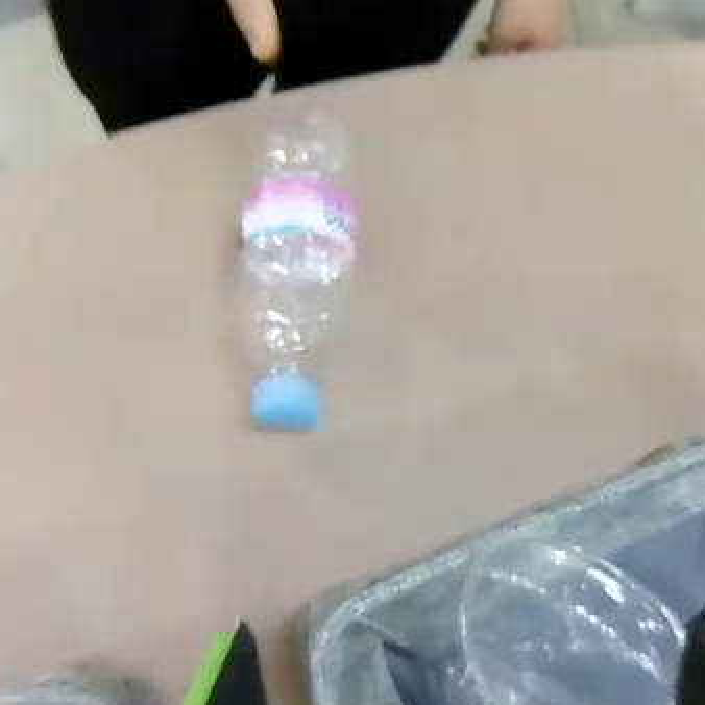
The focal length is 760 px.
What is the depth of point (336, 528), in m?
0.367
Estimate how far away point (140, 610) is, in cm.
33.7
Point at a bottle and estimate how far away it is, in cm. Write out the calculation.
Position in the image: (299, 222)
Edge pixels: (243, 267), (351, 270)
Apparent size = √((351 − 243)² + (270 − 267)²) = 108 px
True size ≈ 5.4 cm
Depth = focal length × true size ÷ apparent size = 760 × 5.4 ÷ 108 = 38.0 cm
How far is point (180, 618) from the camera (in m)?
0.340
